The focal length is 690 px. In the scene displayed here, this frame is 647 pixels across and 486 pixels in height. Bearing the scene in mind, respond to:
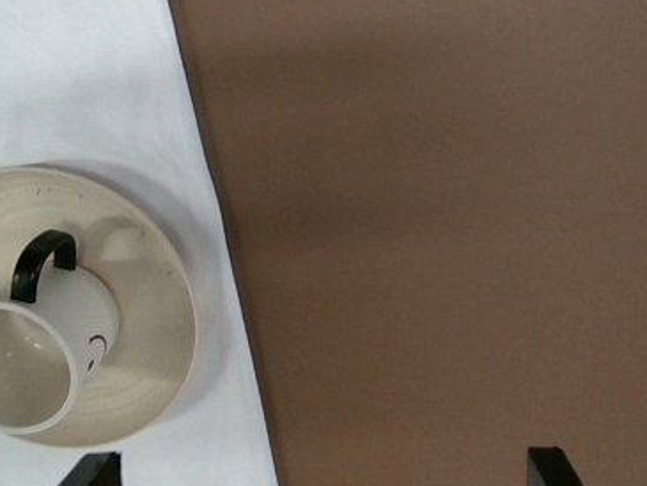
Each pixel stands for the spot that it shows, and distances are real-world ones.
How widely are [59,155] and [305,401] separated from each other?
0.876ft

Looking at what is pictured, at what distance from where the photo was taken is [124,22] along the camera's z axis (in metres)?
0.475

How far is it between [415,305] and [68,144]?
28.3 centimetres

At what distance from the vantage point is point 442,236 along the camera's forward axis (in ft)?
1.643

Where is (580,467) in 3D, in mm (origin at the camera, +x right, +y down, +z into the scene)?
(209, 182, 550)

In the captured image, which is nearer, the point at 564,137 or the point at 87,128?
the point at 564,137

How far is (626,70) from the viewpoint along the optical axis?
44.6 centimetres

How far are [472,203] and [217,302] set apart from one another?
0.208 m

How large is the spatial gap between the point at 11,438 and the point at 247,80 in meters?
0.368

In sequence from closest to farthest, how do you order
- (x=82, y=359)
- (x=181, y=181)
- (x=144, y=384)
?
(x=82, y=359) → (x=181, y=181) → (x=144, y=384)

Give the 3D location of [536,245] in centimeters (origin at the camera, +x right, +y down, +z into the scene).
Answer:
(15.6, 0.2, 49.4)

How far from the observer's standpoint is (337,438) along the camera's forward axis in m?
0.569

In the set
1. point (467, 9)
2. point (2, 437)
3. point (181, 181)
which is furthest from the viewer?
point (2, 437)

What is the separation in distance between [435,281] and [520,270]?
6.3 cm

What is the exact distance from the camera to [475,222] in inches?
19.46

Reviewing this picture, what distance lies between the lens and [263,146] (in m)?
0.496

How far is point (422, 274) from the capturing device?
51.2 cm

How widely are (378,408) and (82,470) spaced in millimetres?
430

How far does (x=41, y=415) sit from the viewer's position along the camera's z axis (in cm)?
49.5

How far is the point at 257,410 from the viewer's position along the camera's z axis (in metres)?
0.564

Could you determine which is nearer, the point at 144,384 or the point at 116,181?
the point at 116,181

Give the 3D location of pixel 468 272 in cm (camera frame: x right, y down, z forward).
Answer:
(10.9, 2.2, 50.8)

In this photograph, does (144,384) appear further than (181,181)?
Yes
